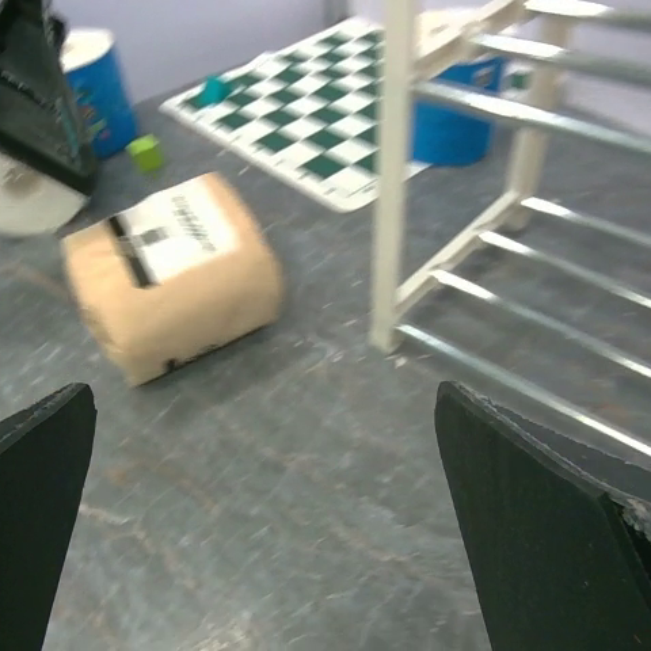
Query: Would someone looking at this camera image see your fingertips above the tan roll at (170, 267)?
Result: No
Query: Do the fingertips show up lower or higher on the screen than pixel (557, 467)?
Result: Higher
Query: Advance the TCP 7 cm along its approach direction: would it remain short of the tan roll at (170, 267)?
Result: Yes
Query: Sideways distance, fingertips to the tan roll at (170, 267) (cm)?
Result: Left: 5.9 cm
